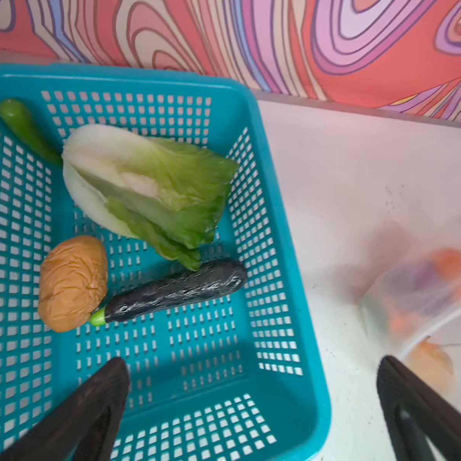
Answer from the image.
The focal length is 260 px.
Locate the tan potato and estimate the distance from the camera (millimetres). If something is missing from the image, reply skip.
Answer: (72, 283), 230 millimetres
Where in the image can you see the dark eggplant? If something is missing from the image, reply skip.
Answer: (176, 291)
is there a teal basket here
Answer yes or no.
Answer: yes
